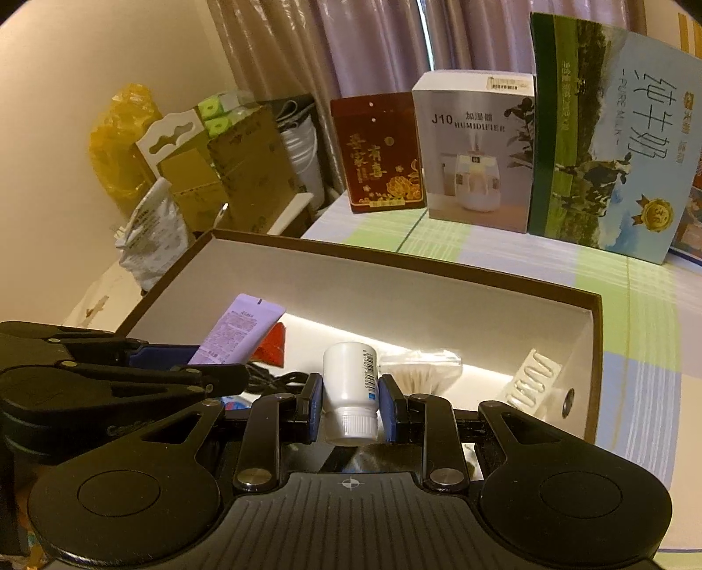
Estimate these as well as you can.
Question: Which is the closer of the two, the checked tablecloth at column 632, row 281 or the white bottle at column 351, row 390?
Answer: white bottle

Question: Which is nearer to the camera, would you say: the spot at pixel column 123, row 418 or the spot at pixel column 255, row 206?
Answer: spot at pixel column 123, row 418

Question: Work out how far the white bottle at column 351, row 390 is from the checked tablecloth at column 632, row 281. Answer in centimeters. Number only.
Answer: 36.4

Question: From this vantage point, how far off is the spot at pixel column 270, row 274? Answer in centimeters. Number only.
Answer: 30.9

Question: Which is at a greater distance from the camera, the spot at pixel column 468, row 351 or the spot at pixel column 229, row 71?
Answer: spot at pixel column 229, row 71

